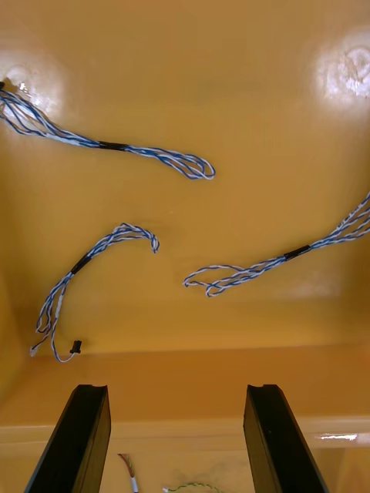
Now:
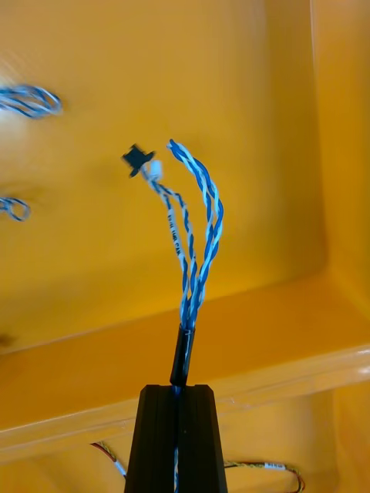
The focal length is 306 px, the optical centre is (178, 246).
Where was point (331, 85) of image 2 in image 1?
out of view
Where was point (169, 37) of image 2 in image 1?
[310, 149]
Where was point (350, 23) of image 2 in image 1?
out of view
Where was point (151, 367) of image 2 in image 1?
[223, 395]
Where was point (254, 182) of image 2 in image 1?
[335, 263]
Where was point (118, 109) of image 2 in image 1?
[254, 188]
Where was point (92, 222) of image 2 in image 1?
[201, 264]
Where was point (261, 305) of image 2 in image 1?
[315, 362]
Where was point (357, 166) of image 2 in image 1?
out of view
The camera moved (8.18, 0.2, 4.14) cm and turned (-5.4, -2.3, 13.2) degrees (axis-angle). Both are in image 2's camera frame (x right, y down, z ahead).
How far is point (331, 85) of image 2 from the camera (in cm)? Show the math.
Same point in image 1: out of view, so can't triangulate
Estimated depth ≈ 15.8 cm
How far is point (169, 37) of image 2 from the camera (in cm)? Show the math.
Same point in image 1: (310, 149)
Lens distortion: small
With the camera's turn undone = (310, 149) rotated by (5.4, 2.3, -13.2) degrees = (300, 83)
Parallax in x = 300 − 169 = 131 px
Pixels from centre = 300 − 178 = 122 px
Depth = (focal length × move right − pixels from centre × move ahead) ÷ parallax = (306 × 8.18 − 122 × 4.14) ÷ 131 = (2503.08 − 505.08) ÷ 131 = 1998 ÷ 131 = 15.3 cm
